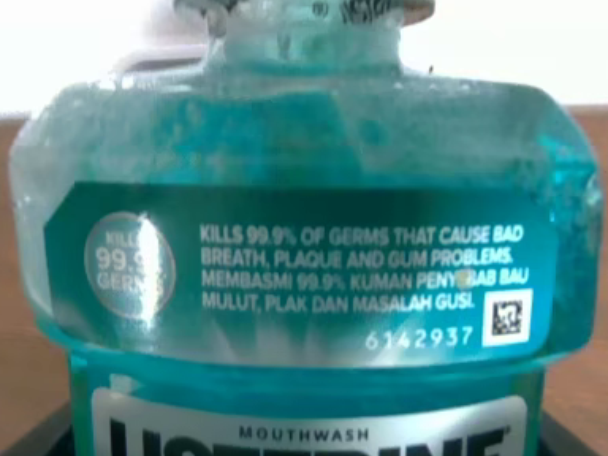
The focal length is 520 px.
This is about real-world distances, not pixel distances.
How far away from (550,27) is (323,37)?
8.88 inches

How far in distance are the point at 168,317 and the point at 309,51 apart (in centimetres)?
3.7

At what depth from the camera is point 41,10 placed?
0.280 metres

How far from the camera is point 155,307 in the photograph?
56mm

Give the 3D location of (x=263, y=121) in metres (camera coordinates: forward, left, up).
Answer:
(0.056, 0.004, 0.012)

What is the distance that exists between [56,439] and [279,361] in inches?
1.38

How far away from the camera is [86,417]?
6.2 cm

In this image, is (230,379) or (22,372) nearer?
(230,379)

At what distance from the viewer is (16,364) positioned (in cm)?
27.2

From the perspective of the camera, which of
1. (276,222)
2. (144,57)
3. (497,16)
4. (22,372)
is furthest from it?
(144,57)

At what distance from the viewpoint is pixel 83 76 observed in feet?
1.087

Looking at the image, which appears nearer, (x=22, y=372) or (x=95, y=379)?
(x=95, y=379)

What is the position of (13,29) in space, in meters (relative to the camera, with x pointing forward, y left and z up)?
(0.300, 0.172, 0.118)

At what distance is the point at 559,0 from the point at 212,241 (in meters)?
0.240

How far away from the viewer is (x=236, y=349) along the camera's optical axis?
5.5 centimetres

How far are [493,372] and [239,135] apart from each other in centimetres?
3.8

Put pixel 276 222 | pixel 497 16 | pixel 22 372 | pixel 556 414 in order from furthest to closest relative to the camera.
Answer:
pixel 22 372 → pixel 497 16 → pixel 556 414 → pixel 276 222

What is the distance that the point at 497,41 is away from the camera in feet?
0.850

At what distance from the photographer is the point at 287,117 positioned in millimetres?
56

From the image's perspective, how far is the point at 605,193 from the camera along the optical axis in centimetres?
23.7

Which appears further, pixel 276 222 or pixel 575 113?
pixel 575 113

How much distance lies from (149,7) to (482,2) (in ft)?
0.543

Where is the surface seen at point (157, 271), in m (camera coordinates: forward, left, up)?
(0.055, 0.016, -0.005)
